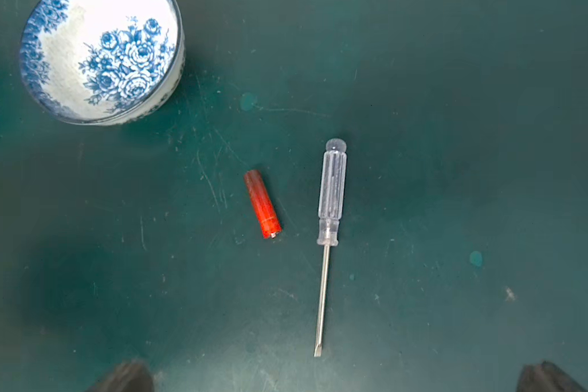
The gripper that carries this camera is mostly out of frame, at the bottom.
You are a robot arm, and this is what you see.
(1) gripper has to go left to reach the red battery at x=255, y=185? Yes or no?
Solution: yes
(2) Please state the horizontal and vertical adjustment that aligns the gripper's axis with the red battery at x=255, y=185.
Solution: 0.055 metres left, then 0.058 metres down
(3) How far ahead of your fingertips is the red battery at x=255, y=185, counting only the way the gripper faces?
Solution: about 0.201 metres
